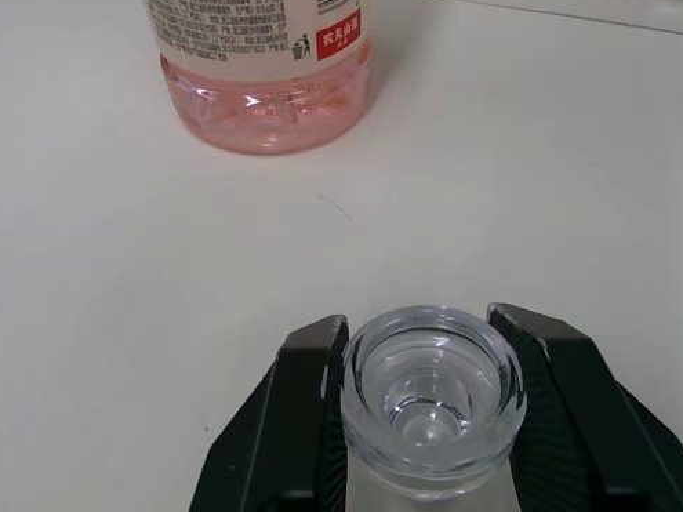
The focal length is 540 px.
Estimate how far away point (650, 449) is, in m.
0.062
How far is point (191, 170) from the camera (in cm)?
15.1
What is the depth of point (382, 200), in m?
0.144
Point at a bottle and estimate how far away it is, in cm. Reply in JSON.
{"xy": [264, 39], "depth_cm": 13.0}
